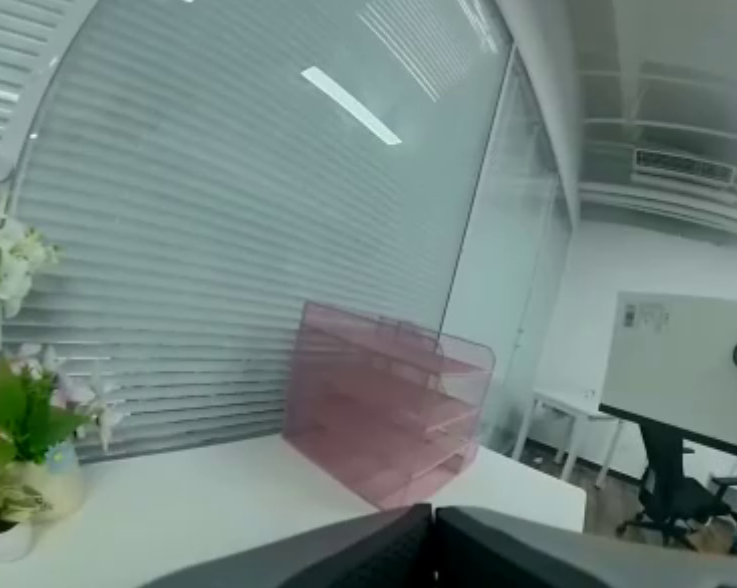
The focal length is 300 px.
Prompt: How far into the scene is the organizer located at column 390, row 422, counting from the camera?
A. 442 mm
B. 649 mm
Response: A

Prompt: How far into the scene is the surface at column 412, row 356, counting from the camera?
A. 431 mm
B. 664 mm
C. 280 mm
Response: A

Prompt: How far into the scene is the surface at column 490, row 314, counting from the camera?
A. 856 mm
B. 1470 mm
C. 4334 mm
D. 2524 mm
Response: B

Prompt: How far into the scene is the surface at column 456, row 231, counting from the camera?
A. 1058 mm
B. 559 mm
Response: A

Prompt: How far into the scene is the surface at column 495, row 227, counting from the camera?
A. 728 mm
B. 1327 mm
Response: B

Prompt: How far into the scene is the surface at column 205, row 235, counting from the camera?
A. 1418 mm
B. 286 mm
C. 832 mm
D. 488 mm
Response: D

